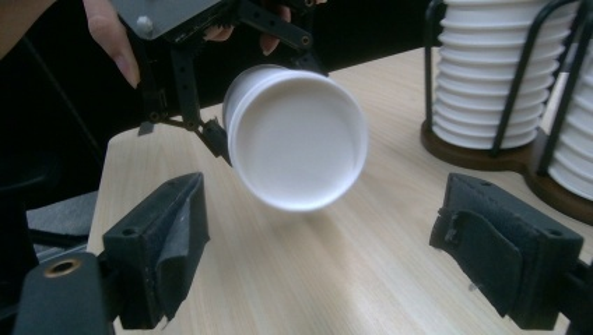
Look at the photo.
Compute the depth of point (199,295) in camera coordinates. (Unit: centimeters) 19.4 centimeters
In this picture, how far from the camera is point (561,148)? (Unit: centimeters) 21.1 centimeters
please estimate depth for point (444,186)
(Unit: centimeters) 24.8 centimeters
